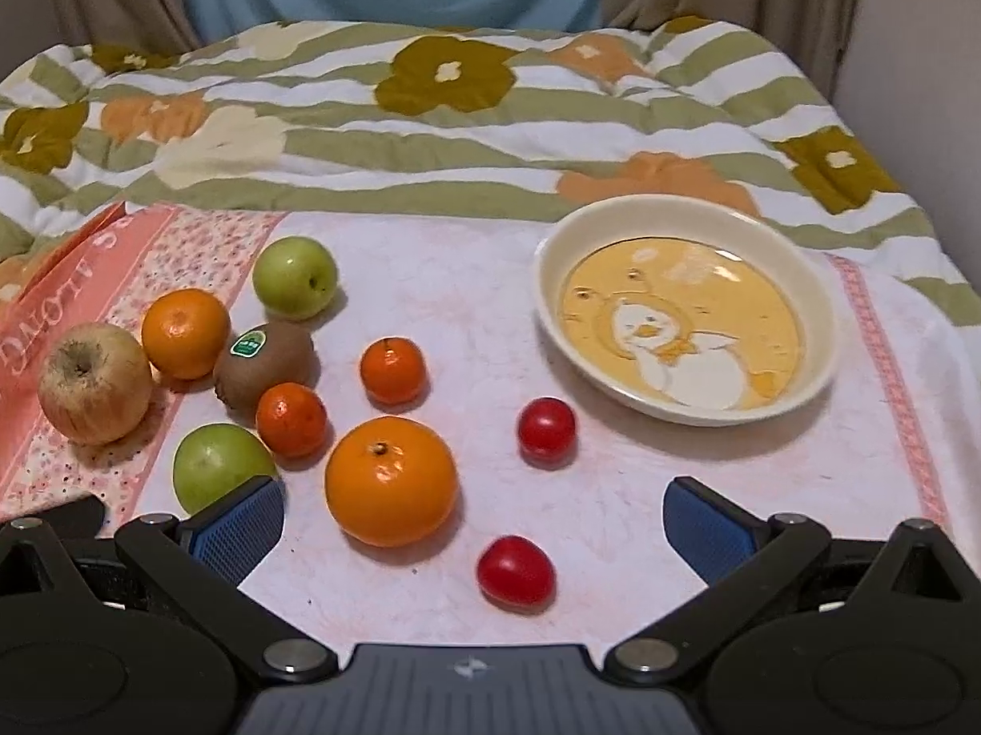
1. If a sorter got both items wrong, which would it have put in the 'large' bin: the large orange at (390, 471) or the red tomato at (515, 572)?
the red tomato
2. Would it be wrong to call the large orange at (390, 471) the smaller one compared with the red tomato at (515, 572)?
yes
